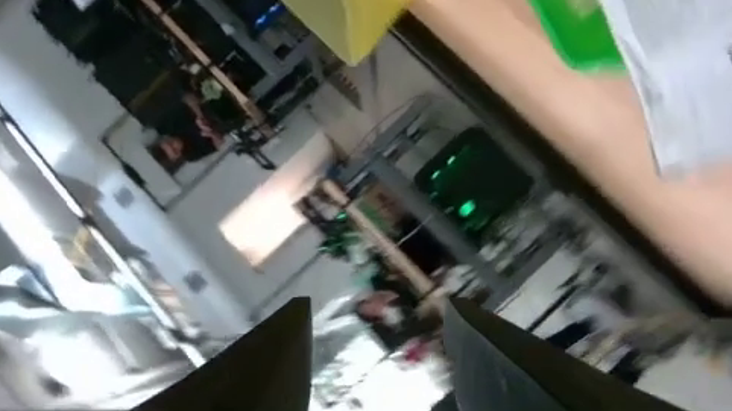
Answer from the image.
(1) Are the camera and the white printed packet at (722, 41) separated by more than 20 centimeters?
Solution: no
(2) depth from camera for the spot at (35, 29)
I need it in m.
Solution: about 3.896 meters
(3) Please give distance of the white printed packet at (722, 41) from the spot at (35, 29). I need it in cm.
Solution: about 487.4 centimeters
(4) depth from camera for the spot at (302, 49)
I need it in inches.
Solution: about 138.0 inches
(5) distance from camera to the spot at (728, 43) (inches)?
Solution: about 5.3 inches
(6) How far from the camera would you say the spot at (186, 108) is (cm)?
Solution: about 381.1 centimeters
